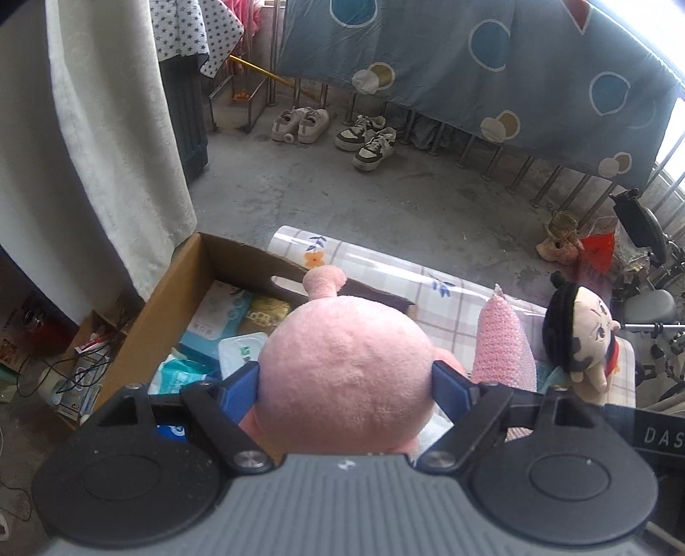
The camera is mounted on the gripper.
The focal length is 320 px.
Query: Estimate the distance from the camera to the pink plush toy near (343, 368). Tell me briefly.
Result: The pink plush toy near (343, 368) sits about 4.7 inches away.
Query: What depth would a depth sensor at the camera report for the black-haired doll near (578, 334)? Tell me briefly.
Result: I'd estimate 15.4 inches.
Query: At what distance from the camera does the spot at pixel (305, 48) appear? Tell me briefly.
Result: It's roughly 46.8 inches from the lens.
